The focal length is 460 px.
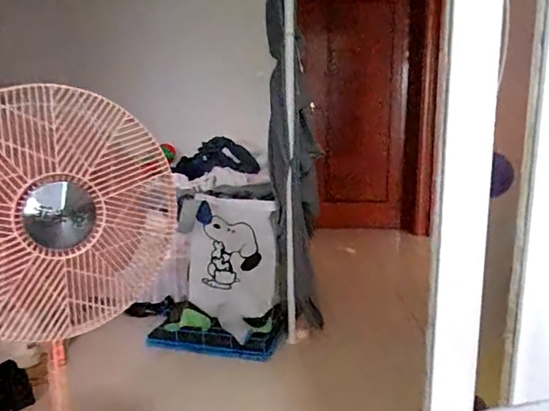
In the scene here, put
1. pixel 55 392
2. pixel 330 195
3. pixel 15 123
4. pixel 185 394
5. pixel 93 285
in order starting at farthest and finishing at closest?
pixel 330 195 → pixel 185 394 → pixel 55 392 → pixel 93 285 → pixel 15 123

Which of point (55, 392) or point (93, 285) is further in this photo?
point (55, 392)

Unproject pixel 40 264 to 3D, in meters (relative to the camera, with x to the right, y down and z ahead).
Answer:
(-0.320, 0.081, 0.634)

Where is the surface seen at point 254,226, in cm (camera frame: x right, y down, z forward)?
(-7.5, 7.8, 170.0)

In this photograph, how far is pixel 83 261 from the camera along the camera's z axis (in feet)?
2.222

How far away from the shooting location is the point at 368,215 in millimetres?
2033

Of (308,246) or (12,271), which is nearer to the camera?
(12,271)

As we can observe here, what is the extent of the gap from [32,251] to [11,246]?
2.6 centimetres

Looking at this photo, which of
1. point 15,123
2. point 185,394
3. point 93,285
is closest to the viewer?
point 15,123

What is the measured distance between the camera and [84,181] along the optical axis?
2.186ft

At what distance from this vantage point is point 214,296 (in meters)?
1.793

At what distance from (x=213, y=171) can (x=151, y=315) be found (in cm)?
84.8

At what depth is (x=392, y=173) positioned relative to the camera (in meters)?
1.940

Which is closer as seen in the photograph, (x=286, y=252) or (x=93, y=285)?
(x=93, y=285)

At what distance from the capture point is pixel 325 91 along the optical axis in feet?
6.025

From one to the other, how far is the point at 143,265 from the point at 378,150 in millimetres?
1372

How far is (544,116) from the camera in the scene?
41.4cm

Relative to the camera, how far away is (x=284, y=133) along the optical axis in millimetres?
1897

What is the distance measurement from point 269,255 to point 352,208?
447 mm

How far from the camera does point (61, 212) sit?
64.8 centimetres

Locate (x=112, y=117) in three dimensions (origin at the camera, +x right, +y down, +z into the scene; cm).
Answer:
(-23.5, -12.8, 67.1)

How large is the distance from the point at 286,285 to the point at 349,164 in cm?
54.9

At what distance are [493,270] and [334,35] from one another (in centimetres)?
140.8
